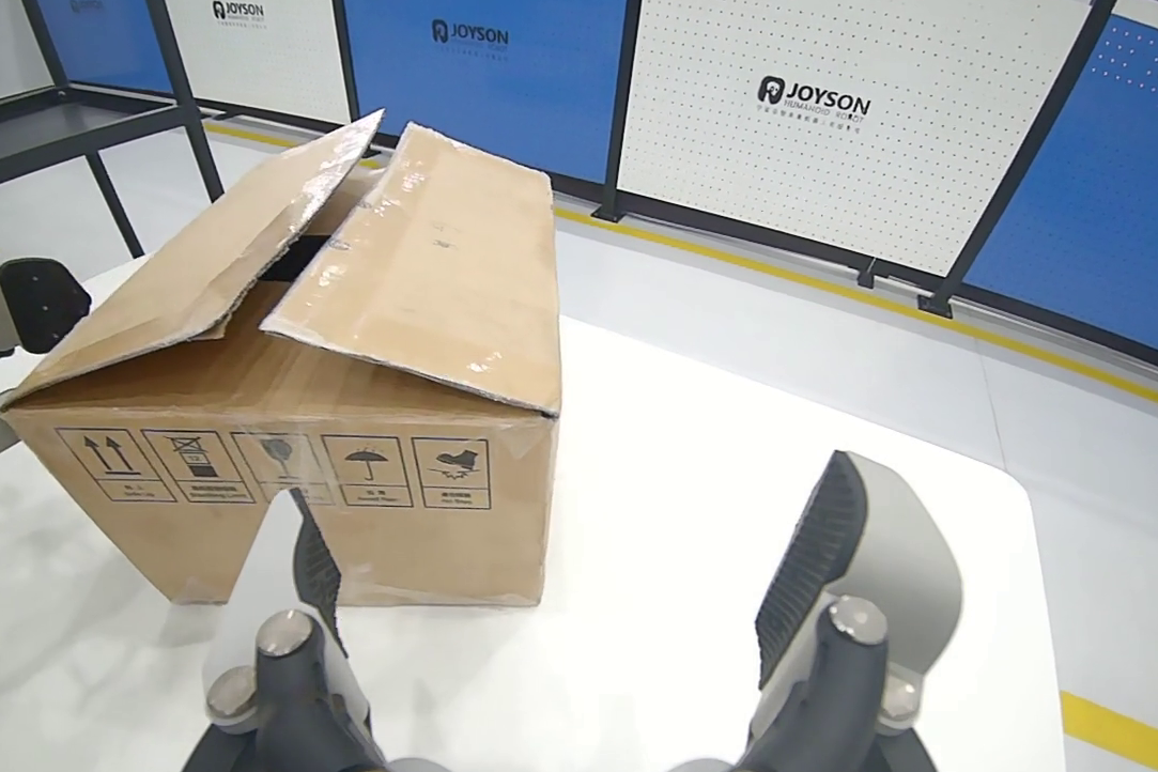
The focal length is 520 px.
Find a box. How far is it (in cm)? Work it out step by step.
Pixel: (406, 427)
Edges: (45, 359), (558, 359)
Size in the image = 558 - 45 = 513 px
Actual size ~ 22.1 cm
Distance from the camera = focal length * actual size / size in the image = 520 * 22.1 / 513 = 22.4 cm
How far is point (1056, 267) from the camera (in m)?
1.883
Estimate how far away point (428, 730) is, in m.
0.281
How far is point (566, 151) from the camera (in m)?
2.400
